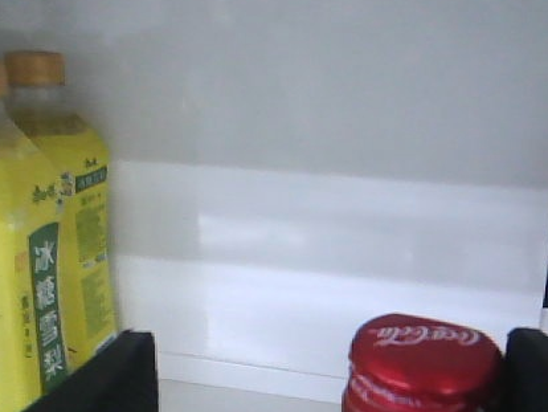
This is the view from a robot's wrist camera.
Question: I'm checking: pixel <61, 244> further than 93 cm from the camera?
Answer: No

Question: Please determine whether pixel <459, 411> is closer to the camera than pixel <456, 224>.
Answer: Yes

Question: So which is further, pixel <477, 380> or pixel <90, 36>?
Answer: I'd go with pixel <90, 36>.

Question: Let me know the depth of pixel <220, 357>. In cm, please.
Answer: About 44.5 cm.

